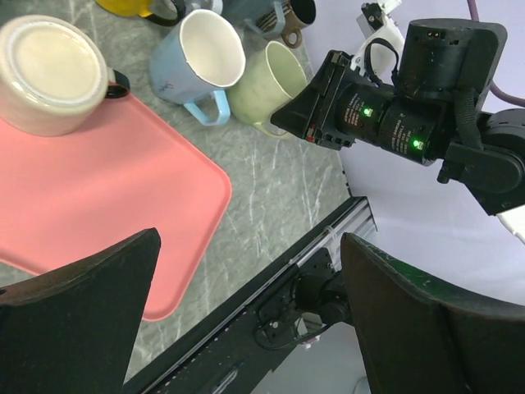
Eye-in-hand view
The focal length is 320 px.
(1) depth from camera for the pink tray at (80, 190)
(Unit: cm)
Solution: The estimated depth of the pink tray at (80, 190) from the camera is 34.9 cm.
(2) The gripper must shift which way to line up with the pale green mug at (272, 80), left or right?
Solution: In the photo, the pale green mug at (272, 80) is found to the right of the gripper.
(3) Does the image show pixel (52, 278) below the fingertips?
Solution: Yes.
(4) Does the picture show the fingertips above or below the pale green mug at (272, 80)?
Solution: In the picture, the fingertips are below the pale green mug at (272, 80).
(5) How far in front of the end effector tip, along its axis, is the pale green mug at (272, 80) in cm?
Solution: Along the tool axis, the pale green mug at (272, 80) sits beyond the tool tip by 27.5 cm.
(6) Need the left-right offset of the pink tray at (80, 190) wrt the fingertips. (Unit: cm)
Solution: Lining my fingers up with the pink tray at (80, 190) takes a sideways move of 19.4 cm to the left.
